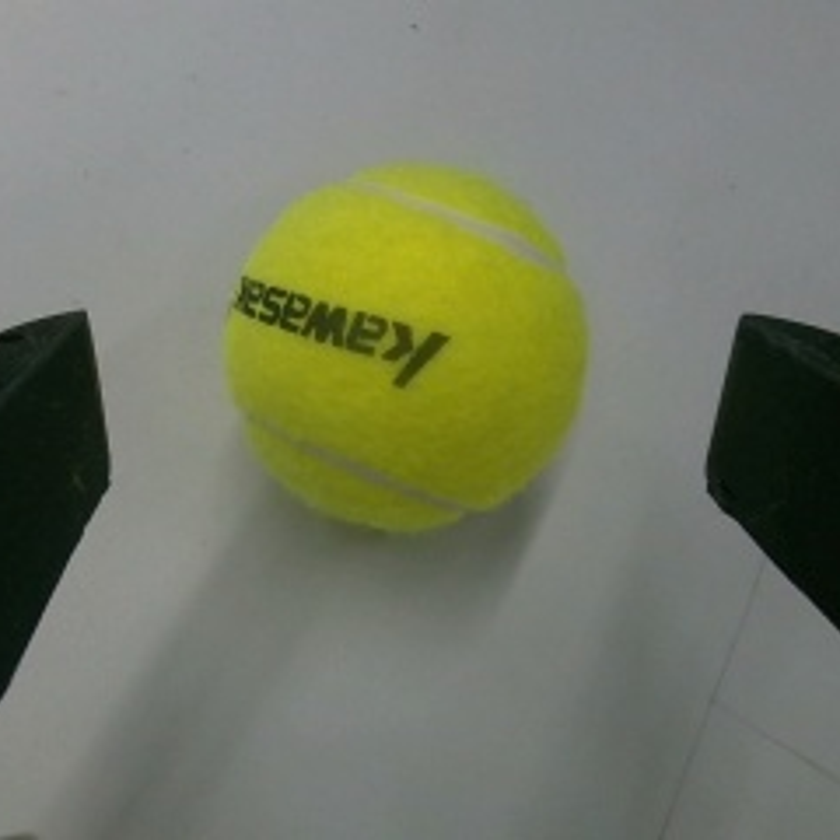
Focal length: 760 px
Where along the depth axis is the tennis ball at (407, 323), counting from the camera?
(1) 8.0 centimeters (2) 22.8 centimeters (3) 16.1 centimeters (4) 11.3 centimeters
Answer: (4)
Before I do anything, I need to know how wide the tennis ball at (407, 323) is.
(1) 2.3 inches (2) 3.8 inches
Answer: (1)
